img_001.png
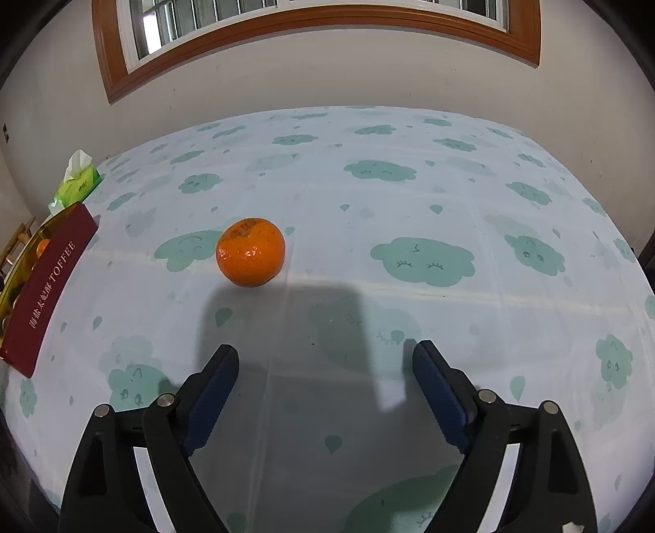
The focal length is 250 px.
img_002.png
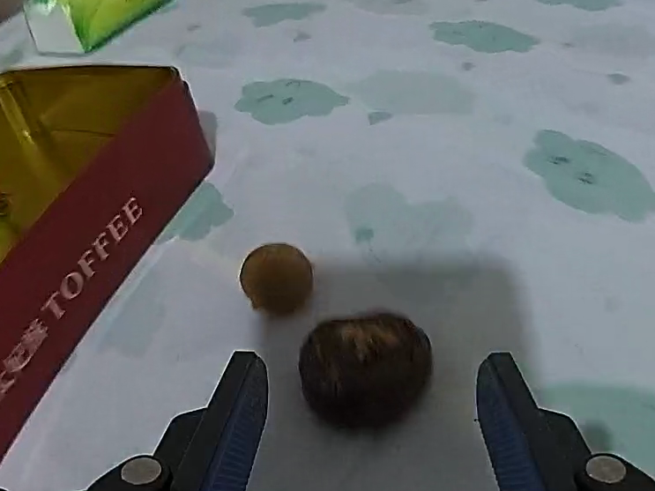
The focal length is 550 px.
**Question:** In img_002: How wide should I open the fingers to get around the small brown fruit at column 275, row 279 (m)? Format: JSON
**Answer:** {"estimate_m": 0.025}

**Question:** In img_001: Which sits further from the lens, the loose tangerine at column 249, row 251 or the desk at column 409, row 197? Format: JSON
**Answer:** {"estimate": "desk"}

